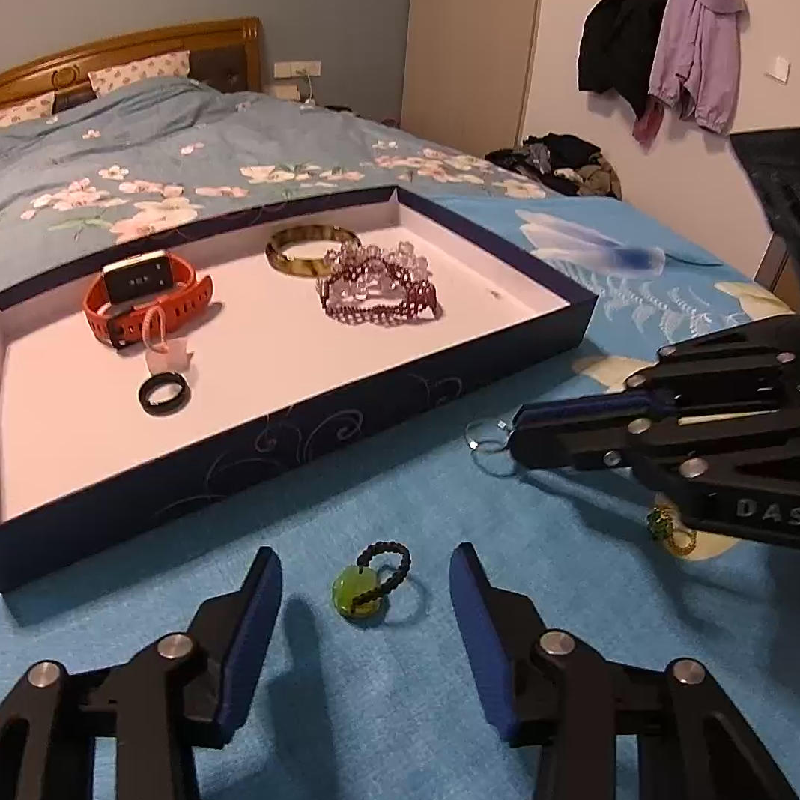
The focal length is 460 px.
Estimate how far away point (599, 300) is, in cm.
27.3
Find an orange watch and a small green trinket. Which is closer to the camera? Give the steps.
Orange watch: at (115, 323), depth: about 19.7 cm
Small green trinket: at (356, 580), depth: about 13.1 cm
Comparison: 13.1 < 19.7
Closer: small green trinket
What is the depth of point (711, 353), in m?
0.137
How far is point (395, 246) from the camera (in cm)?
29.7
